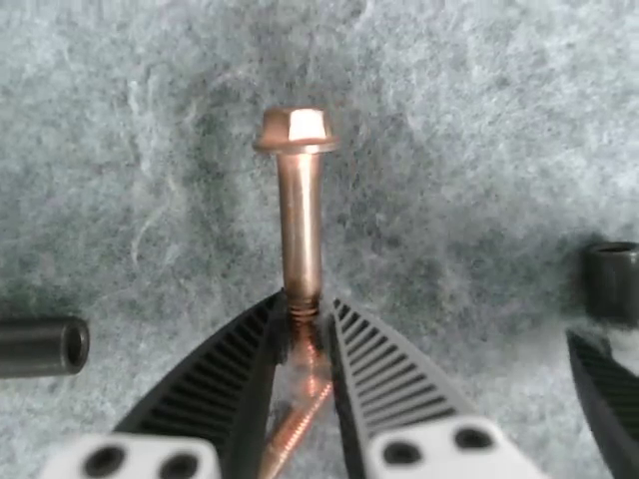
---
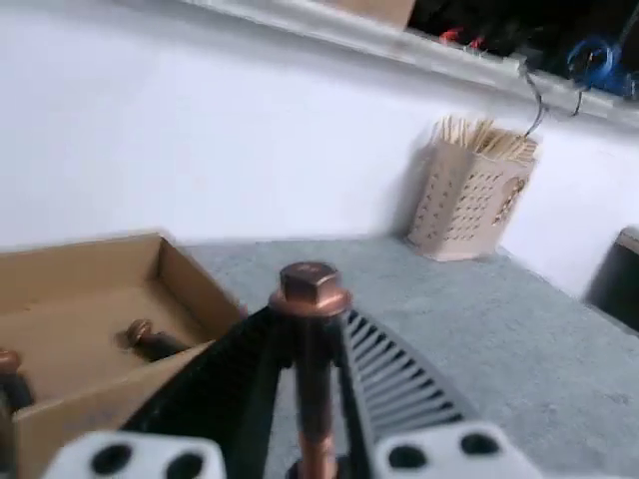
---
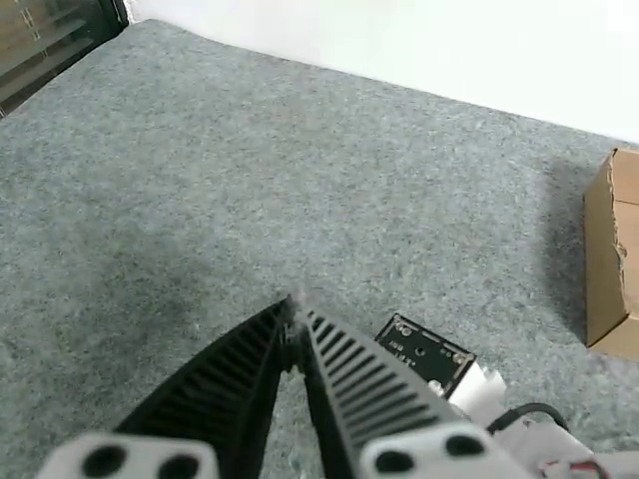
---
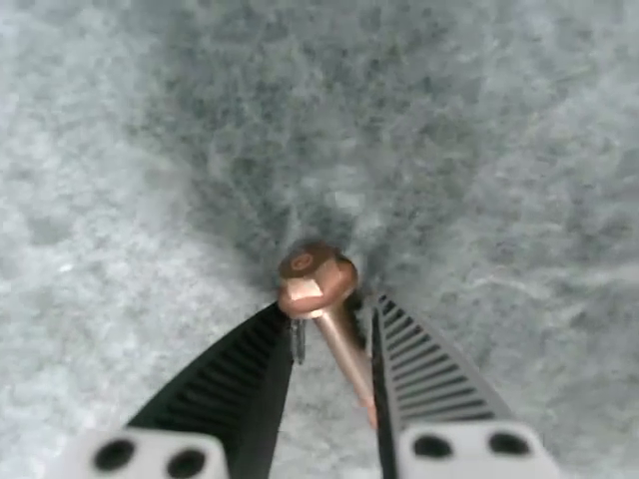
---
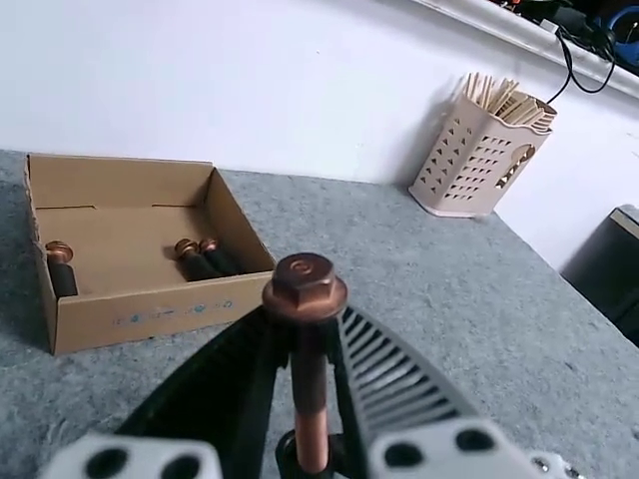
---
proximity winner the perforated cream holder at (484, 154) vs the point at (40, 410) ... The point at (40, 410).
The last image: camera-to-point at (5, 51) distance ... 35.5 centimeters.
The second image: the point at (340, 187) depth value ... 55.9 centimeters.
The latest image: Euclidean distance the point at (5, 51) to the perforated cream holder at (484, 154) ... 51.8 centimeters.
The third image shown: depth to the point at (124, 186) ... 38.5 centimeters.
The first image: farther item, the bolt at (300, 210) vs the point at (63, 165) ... The point at (63, 165).
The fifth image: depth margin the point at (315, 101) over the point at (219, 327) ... 16.8 centimeters.
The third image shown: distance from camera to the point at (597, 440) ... 26.2 centimeters.
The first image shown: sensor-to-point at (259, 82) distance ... 14.3 centimeters.
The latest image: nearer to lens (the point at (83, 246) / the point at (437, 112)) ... The point at (83, 246).
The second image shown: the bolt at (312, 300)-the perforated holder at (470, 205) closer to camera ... The bolt.
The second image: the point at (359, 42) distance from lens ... 44.6 centimeters.
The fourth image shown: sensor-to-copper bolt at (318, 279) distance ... 10.7 centimeters.
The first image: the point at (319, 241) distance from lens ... 11.0 centimeters.
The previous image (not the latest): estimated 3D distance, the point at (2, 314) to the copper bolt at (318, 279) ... 8.6 centimeters.
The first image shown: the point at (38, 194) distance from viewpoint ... 14.3 centimeters.
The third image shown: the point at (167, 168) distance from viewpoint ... 39.7 centimeters.
